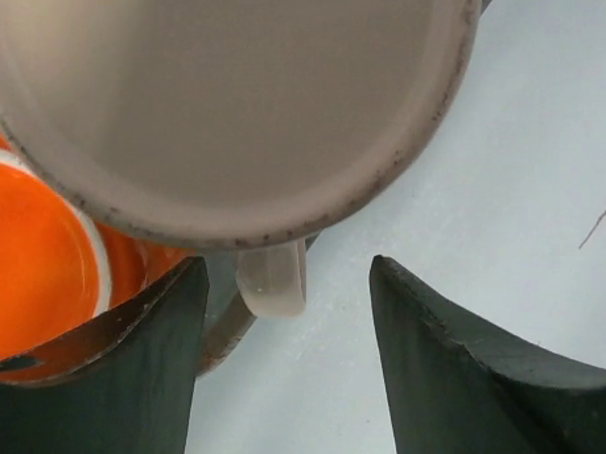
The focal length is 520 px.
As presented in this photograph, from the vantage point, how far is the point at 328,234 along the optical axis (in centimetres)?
22.3

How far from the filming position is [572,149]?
0.211 m

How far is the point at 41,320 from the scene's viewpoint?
0.142m

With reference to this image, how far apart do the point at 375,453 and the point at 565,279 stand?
0.395ft

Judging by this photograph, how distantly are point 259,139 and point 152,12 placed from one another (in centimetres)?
2.5

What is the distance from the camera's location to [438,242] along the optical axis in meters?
0.223

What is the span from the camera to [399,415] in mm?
115

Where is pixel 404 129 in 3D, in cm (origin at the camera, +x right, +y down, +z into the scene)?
(1.5, -1.5, 7.9)

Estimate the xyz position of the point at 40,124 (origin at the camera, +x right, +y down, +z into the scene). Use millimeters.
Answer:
(-40, -16, 77)

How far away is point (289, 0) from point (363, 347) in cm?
18.6

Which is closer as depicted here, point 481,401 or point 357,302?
point 481,401

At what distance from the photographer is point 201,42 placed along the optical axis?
7.7 cm

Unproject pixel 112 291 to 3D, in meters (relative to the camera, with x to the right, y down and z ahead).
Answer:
(-0.053, 0.018, 0.143)

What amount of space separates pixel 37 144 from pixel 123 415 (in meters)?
0.042

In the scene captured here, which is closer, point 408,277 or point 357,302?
point 408,277

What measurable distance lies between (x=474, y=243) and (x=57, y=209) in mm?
165

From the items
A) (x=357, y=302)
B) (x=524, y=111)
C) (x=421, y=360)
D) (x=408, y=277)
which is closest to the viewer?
(x=421, y=360)

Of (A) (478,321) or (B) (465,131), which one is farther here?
(B) (465,131)

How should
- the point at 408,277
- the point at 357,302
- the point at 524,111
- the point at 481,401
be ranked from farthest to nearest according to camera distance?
the point at 357,302 → the point at 524,111 → the point at 408,277 → the point at 481,401

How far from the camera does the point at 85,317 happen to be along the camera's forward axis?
0.142 metres

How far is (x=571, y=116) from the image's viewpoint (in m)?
0.208

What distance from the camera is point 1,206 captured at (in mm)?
134
